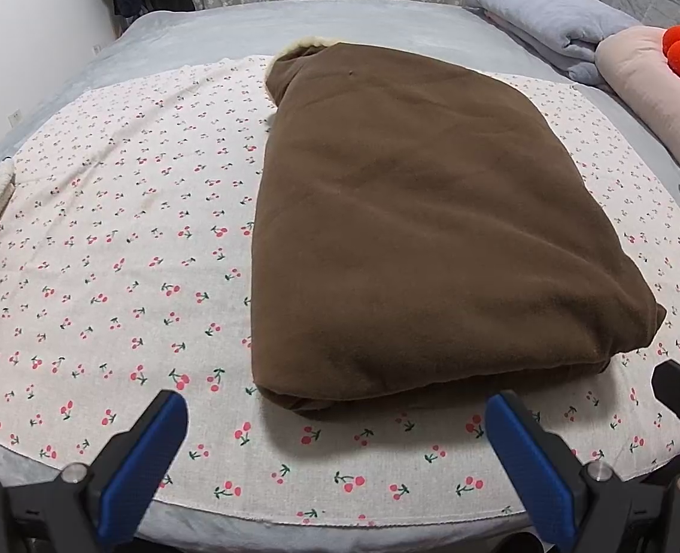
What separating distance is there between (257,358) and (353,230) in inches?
3.71

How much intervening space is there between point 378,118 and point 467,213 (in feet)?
0.361

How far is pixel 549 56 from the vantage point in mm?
757

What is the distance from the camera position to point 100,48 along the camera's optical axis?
5.087 ft

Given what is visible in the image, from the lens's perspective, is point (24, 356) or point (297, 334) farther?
point (24, 356)

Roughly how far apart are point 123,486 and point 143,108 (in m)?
0.670

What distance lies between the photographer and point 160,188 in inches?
15.17

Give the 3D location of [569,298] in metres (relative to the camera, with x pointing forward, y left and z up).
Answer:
(0.186, -0.135, -0.012)

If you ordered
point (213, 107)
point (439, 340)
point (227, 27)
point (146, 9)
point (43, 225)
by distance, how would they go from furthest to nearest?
point (146, 9)
point (227, 27)
point (213, 107)
point (43, 225)
point (439, 340)

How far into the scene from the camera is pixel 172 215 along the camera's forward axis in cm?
35.5

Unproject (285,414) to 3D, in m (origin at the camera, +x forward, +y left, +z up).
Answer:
(0.237, 0.037, -0.094)

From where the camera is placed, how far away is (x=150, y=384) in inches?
9.66

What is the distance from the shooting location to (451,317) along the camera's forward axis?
189 mm

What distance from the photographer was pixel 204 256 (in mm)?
319

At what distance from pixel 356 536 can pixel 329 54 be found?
0.410 metres

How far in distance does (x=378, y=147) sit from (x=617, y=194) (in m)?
0.389

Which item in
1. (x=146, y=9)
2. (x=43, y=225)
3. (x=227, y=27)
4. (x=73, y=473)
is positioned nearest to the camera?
(x=73, y=473)

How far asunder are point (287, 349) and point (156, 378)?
0.425ft

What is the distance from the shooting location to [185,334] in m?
0.272

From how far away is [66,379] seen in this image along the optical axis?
242mm

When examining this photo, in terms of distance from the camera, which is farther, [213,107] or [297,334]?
[213,107]

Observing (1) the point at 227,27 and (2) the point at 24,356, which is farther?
(1) the point at 227,27

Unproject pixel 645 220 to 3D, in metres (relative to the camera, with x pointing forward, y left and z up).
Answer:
(0.370, -0.418, 0.083)
